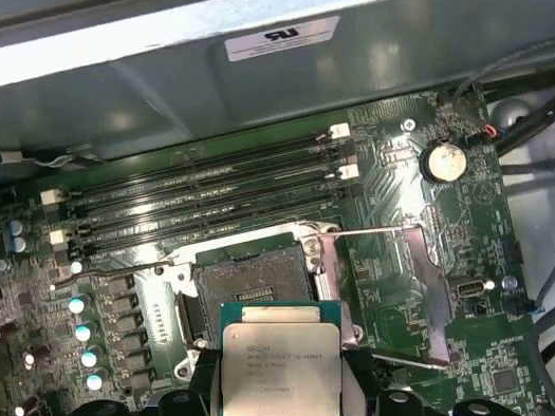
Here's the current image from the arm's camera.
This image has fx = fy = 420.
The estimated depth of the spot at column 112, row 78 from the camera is eleven centimetres.
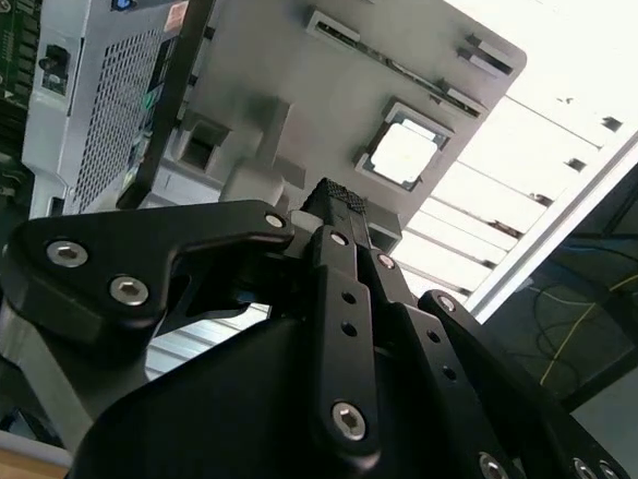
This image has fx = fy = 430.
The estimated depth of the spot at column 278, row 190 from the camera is twenty-three centimetres.
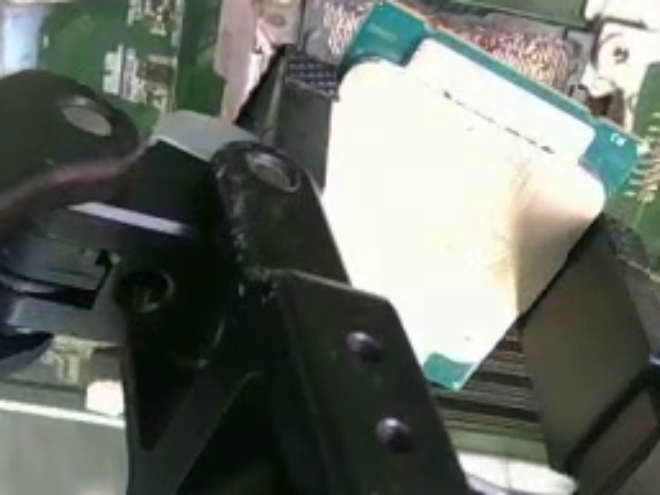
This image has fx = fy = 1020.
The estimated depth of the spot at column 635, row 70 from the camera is twenty-one centimetres.
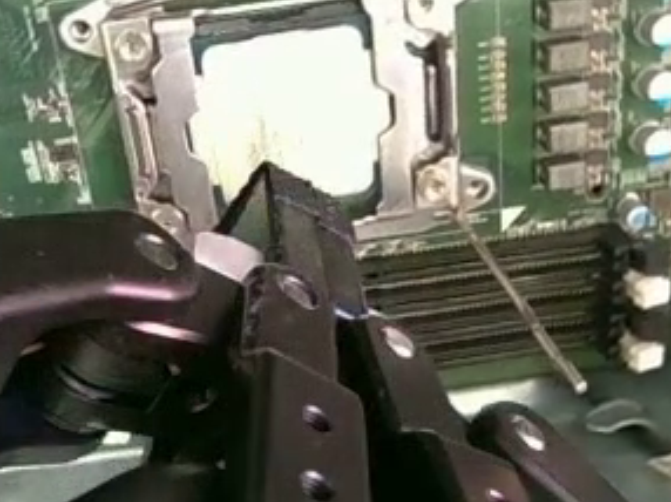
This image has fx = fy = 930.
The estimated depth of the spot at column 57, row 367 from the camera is eleven centimetres.
